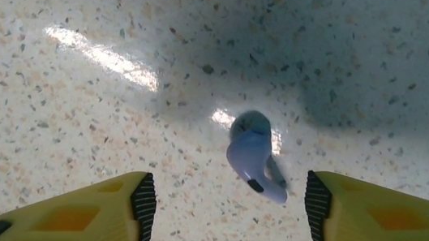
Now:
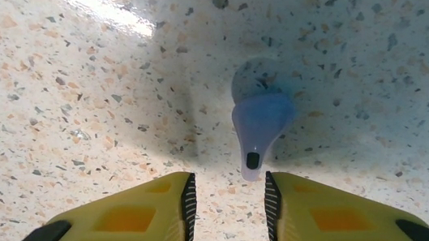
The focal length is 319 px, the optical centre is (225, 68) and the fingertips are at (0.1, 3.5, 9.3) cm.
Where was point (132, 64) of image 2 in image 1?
[146, 114]
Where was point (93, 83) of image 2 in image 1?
[117, 129]
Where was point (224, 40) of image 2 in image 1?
[211, 96]
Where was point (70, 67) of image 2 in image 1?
[100, 117]
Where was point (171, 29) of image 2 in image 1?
[174, 89]
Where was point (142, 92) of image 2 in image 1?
[153, 136]
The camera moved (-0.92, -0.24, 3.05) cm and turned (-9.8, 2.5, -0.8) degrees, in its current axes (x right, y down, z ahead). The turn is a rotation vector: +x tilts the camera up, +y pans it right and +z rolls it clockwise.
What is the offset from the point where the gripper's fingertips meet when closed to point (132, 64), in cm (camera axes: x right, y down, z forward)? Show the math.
Match in image 1: (146, 114)
Lens distortion: small
Corrected for the turn = (146, 114) rotated by (9.8, -2.5, 0.8) degrees = (132, 58)
Disparity in y = 58 - 64 = -6 px, too small to triangulate
Depth ≈ 8.4 cm
Right of the camera = (x - centre x) × depth / focal length = (132 - 225) × 8.4 / 319 = -2.4 cm
Down from the camera = (y - centre y) × depth / focal length = (64 - 68) × 8.4 / 319 = -0.1 cm
From the fingertips = (right, down, depth) - fingertips = (-2.4, -0.1, 8.4) - (0.1, 3.5, 9.3) = (-2.5, -3.6, -0.9) cm
Between the fingers? no
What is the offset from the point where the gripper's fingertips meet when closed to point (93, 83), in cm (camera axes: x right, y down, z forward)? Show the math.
Match in image 1: (117, 129)
Lens distortion: small, but the parallax is too slight for a reliable depth
Depth ≈ 8.9 cm
Right of the camera = (x - centre x) × depth / focal length = (93 - 225) × 8.9 / 319 = -3.7 cm
Down from the camera = (y - centre y) × depth / focal length = (83 - 68) × 8.9 / 319 = 0.4 cm
From the fingertips = (right, down, depth) - fingertips = (-3.7, 0.4, 8.9) - (0.1, 3.5, 9.3) = (-3.8, -3.1, -0.4) cm
Between the fingers? no
